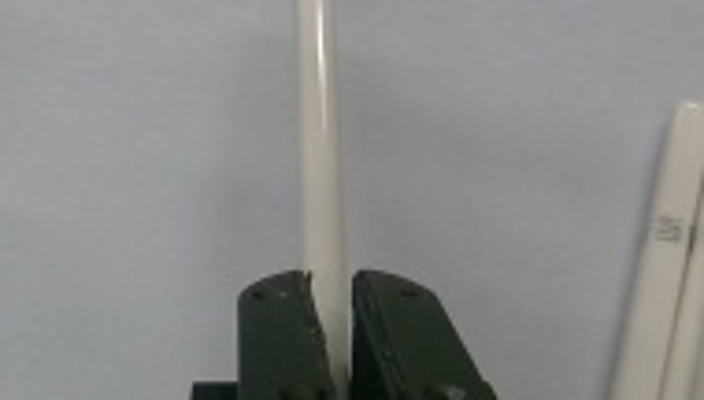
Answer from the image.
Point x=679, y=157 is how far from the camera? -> 165 mm.
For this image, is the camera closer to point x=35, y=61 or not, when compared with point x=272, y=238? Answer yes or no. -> No.
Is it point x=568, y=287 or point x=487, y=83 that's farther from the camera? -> Point x=487, y=83.
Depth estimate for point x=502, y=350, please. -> 150 mm.
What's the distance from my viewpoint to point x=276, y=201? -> 171 mm.
